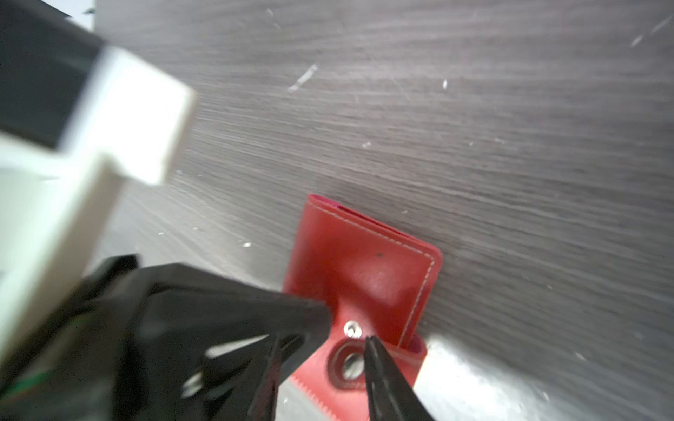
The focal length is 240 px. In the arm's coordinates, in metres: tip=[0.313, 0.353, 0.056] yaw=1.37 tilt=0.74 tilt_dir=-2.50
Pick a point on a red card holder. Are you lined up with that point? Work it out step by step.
Red card holder: pixel (359, 266)
Spot straight below the gripper: (372, 310)
Gap right in the image ≈ 0.002 m
Gap up in the image ≈ 0.026 m
Image right, in the arm's axes = (cos(yaw), sin(yaw)) = (cos(1.37), sin(1.37)) = (0.199, 0.980)
Image up, in the arm's axes = (-sin(yaw), cos(yaw)) = (-0.980, 0.199)
Move = gap right × image right + gap up × image up = 0.002 × (0.199, 0.980) + 0.026 × (-0.980, 0.199) = (-0.025, 0.007) m
New position = tip + move = (0.313, 0.353) + (-0.025, 0.007) = (0.288, 0.360) m
Length of the move = √((-0.025)² + 0.007²) = 0.026 m
Lined up (within 0.02 m)? 0.026 ≥ 0.02, so no
